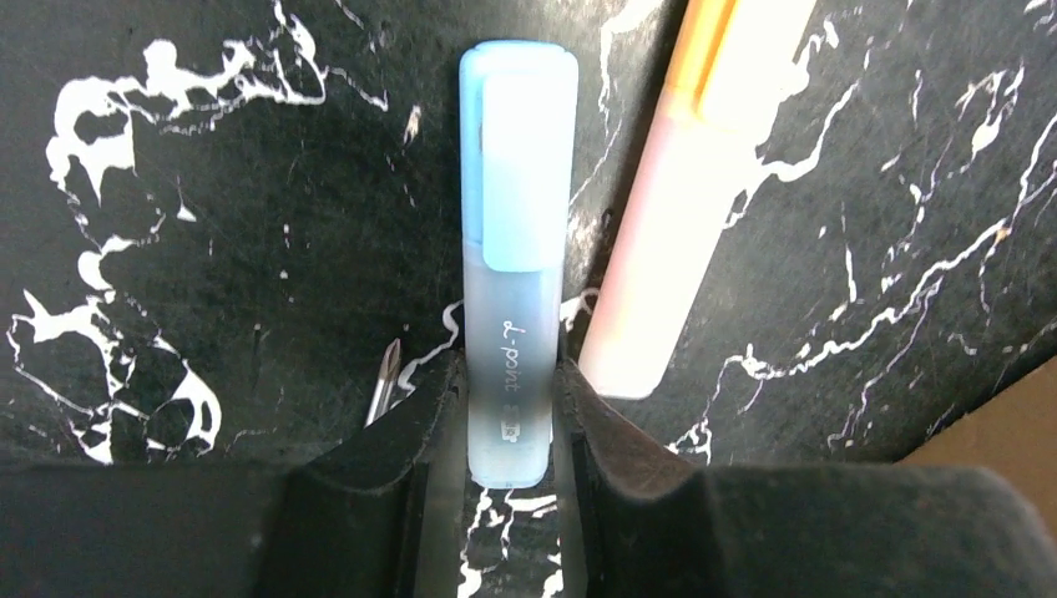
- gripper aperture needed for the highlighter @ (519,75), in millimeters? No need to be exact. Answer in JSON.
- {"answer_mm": 22}
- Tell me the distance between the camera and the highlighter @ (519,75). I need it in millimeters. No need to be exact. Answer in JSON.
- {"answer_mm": 101}
